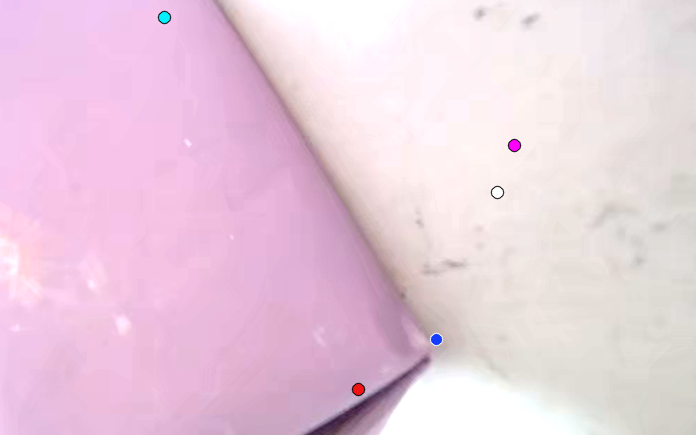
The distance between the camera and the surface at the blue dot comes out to 0.100 metres.
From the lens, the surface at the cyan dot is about 0.105 metres away.
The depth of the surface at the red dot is 0.083 metres.
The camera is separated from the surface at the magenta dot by 0.079 metres.
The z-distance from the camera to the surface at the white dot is 0.083 metres.
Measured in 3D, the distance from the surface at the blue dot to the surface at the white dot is 0.033 metres.
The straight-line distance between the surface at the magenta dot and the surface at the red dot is 0.045 metres.
